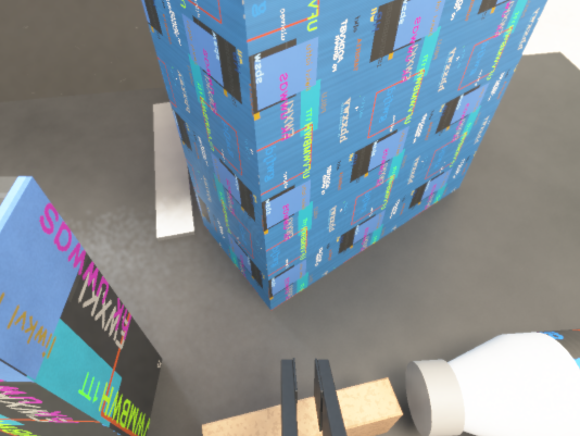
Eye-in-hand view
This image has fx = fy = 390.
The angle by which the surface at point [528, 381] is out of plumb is 68°.
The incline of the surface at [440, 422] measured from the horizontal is 53°.
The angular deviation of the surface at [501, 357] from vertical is 55°.
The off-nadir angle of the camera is 40°.
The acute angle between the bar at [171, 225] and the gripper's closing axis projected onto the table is 78°.
